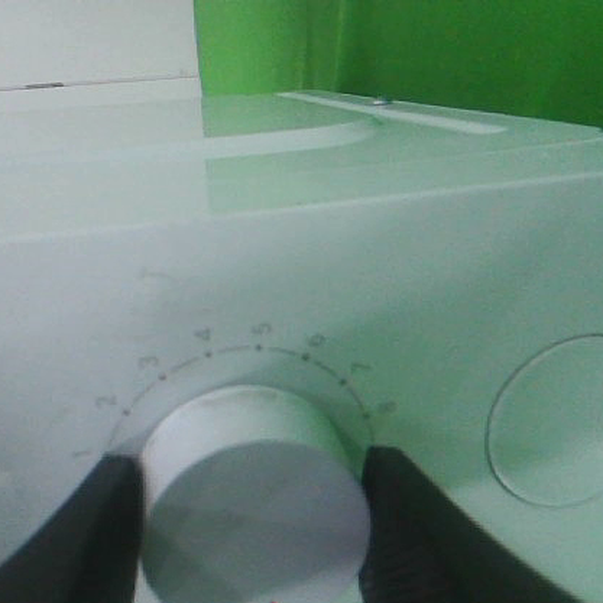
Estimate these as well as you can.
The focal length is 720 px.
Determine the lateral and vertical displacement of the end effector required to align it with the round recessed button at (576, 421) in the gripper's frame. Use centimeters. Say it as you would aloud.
Right by six centimetres, then up by one centimetre
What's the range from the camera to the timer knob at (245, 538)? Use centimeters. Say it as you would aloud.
Eleven centimetres
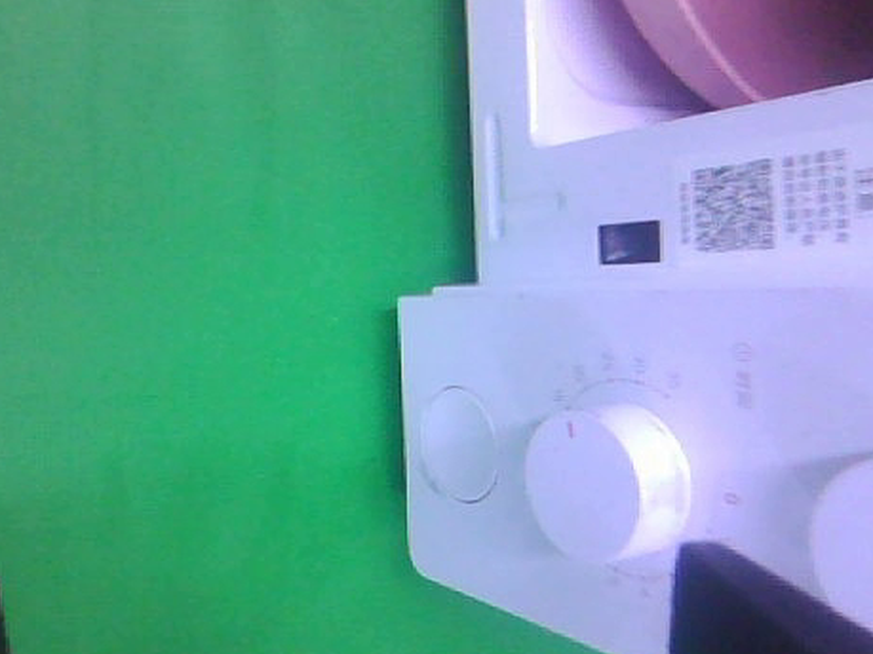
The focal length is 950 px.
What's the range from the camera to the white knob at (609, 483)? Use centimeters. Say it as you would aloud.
Twenty-one centimetres
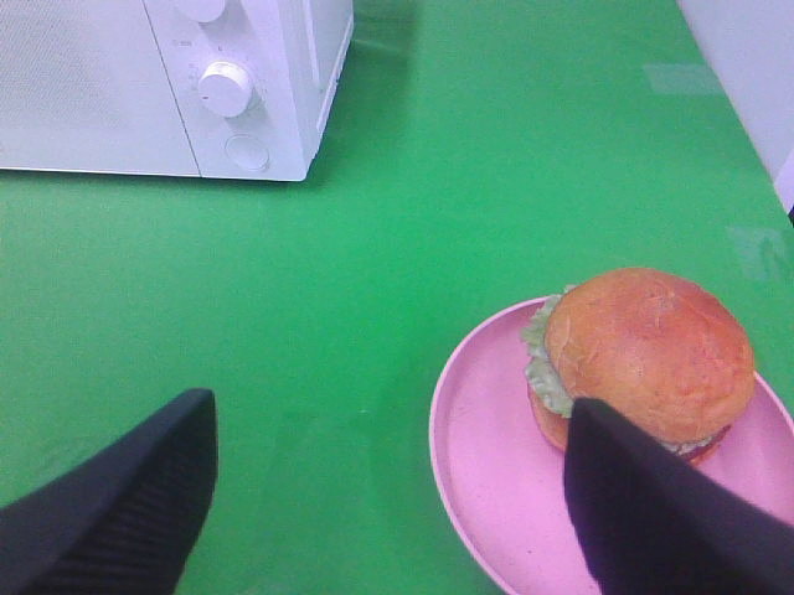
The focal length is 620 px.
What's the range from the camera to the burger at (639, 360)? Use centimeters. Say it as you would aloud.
Thirty centimetres
